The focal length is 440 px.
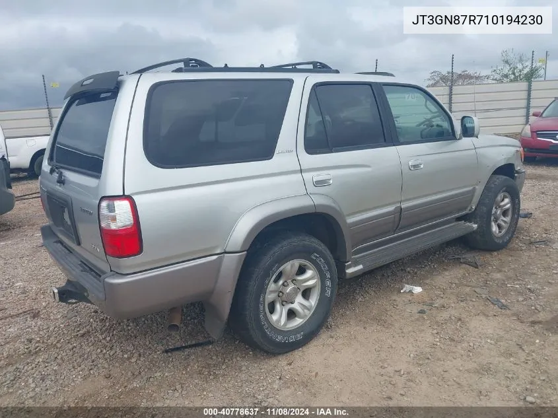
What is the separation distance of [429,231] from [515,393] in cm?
175

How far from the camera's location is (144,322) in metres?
3.46

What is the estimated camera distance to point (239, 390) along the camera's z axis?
2637 mm

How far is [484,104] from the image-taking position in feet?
52.6

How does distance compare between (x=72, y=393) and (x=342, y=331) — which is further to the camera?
(x=342, y=331)

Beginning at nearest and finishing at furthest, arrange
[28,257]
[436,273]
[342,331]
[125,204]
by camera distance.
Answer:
[125,204], [342,331], [436,273], [28,257]

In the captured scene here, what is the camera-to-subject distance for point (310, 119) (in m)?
3.05

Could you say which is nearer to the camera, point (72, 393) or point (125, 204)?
point (125, 204)

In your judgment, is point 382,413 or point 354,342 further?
point 354,342

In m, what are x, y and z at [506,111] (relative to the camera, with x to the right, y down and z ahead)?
(8.24, -3.52, 15.98)

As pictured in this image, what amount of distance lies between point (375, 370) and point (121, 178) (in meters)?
1.90

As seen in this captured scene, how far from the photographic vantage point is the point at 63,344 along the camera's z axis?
3211 mm

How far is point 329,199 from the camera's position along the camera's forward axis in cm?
301

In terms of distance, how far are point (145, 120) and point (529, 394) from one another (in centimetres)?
262

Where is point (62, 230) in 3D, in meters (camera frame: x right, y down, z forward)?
(-1.48, 0.14, 3.01)

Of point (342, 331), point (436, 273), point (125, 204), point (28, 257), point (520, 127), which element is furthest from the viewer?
point (520, 127)

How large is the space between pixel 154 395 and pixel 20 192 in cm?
892

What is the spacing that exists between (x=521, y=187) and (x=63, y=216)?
181 inches

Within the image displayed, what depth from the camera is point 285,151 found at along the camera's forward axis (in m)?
2.85

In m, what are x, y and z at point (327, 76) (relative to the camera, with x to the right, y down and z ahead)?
(0.36, -0.98, 3.28)

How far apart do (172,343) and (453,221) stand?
2.83 metres

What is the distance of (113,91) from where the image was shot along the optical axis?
2.55 meters

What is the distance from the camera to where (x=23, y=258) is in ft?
16.9
